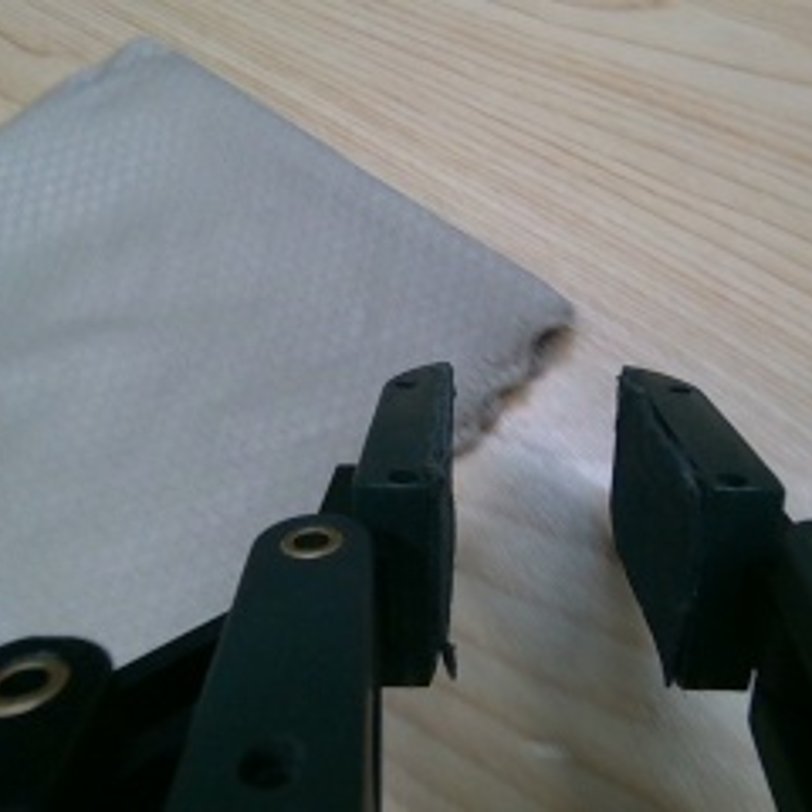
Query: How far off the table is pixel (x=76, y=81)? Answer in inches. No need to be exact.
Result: 0 inches
